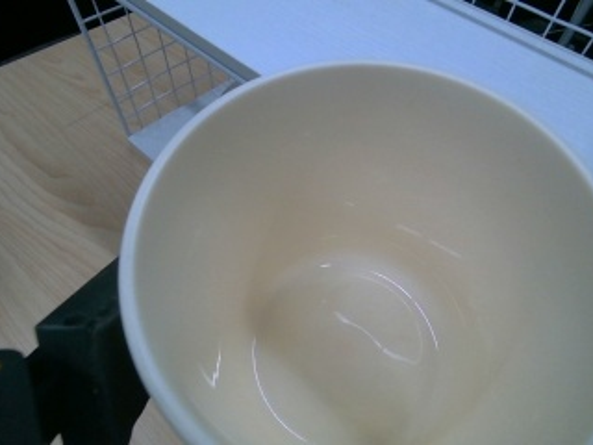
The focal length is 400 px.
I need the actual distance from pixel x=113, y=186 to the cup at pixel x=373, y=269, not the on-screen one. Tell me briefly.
Measured in 3D, the distance from pixel x=113, y=186 to the cup at pixel x=373, y=269 is 35.9 cm.
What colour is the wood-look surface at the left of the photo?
Light brown
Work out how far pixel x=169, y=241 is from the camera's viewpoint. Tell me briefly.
Pixel x=169, y=241 appears at a camera distance of 7.9 cm.
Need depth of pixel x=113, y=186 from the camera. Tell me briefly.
Pixel x=113, y=186 is at a depth of 42.1 cm.
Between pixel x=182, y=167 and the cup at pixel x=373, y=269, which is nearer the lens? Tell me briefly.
Of the cup at pixel x=373, y=269 and pixel x=182, y=167, nearest the camera position is pixel x=182, y=167.
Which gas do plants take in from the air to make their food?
Plants take in carbon dioxide to make their food.
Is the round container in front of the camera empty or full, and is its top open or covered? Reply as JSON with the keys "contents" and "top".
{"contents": "empty", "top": "open"}
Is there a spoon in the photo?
No, there is no spoon in view.
